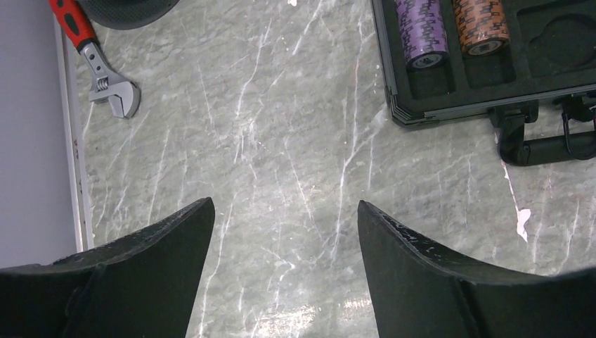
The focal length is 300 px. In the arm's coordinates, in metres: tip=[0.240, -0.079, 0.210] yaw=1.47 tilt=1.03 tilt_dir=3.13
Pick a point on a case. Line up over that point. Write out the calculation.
Case: pixel (497, 84)
Spot straight below the gripper: (319, 210)
Error right in the picture ≈ 0.178 m
Error up in the picture ≈ 0.121 m
Picture right, in the arm's axes = (cos(yaw), sin(yaw)) = (cos(1.47), sin(1.47)) = (0.101, 0.995)
Picture up, in the arm's axes = (-sin(yaw), cos(yaw)) = (-0.995, 0.101)
Move = error right × picture right + error up × picture up = 0.178 × (0.101, 0.995) + 0.121 × (-0.995, 0.101) = (-0.102, 0.189) m
Target = tip + move = (0.240, -0.079) + (-0.102, 0.189) = (0.138, 0.110) m
Length of the move = √((-0.102)² + 0.189²) = 0.215 m
Already lined up (within 0.02 m)? 0.215 ≥ 0.02, so no
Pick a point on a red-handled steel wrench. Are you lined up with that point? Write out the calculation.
Red-handled steel wrench: pixel (112, 88)
Spot straight below the gripper: (319, 210)
Error right in the picture ≈ -0.272 m
Error up in the picture ≈ 0.156 m
Picture right, in the arm's axes = (cos(yaw), sin(yaw)) = (cos(1.47), sin(1.47)) = (0.101, 0.995)
Picture up, in the arm's axes = (-sin(yaw), cos(yaw)) = (-0.995, 0.101)
Move = error right × picture right + error up × picture up = -0.272 × (0.101, 0.995) + 0.156 × (-0.995, 0.101) = (-0.183, -0.255) m
Target = tip + move = (0.240, -0.079) + (-0.183, -0.255) = (0.057, -0.334) m
Length of the move = √((-0.183)² + (-0.255)²) = 0.314 m
Lined up (within 0.02 m)? 0.314 ≥ 0.02, so no
